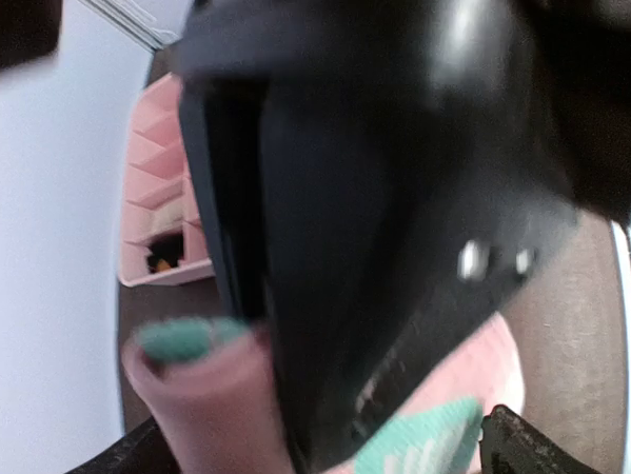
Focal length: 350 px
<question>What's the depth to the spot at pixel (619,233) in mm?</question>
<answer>263</answer>
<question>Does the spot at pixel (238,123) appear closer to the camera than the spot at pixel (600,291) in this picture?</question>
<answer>yes</answer>
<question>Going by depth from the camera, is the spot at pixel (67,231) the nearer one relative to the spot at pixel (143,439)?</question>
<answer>no</answer>
